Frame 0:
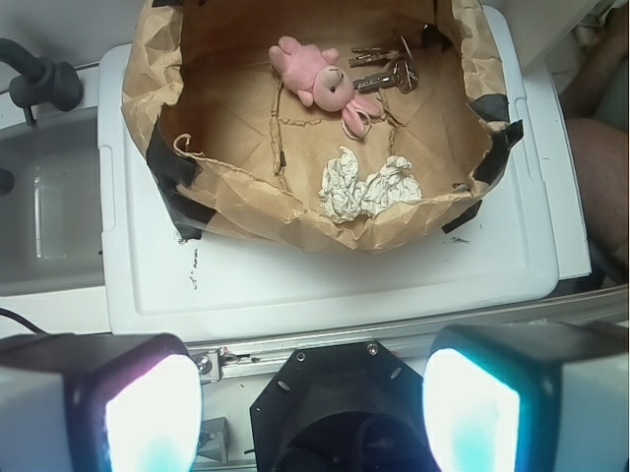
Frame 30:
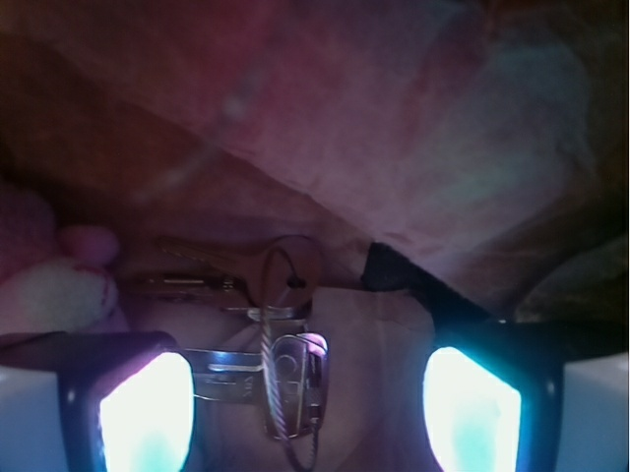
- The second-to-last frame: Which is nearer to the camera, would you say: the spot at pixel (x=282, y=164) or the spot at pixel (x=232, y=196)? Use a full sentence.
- The nearer to the camera, of the spot at pixel (x=282, y=164) and the spot at pixel (x=232, y=196), is the spot at pixel (x=232, y=196).
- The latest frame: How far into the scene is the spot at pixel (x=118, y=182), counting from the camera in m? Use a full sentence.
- The image puts the spot at pixel (x=118, y=182) at a depth of 0.091 m.
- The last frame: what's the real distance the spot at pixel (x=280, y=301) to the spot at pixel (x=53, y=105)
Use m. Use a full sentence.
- The distance separating the spot at pixel (x=280, y=301) and the spot at pixel (x=53, y=105) is roughly 0.078 m.
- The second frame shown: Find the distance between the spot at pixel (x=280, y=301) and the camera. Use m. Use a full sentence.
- The camera sees the spot at pixel (x=280, y=301) at a depth of 0.089 m.
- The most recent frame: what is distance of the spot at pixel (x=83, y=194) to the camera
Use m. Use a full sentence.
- Looking through the camera, the spot at pixel (x=83, y=194) is about 0.089 m away.
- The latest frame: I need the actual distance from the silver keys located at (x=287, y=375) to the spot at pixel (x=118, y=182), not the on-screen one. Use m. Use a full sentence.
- The actual distance between the silver keys located at (x=287, y=375) and the spot at pixel (x=118, y=182) is close to 0.072 m.
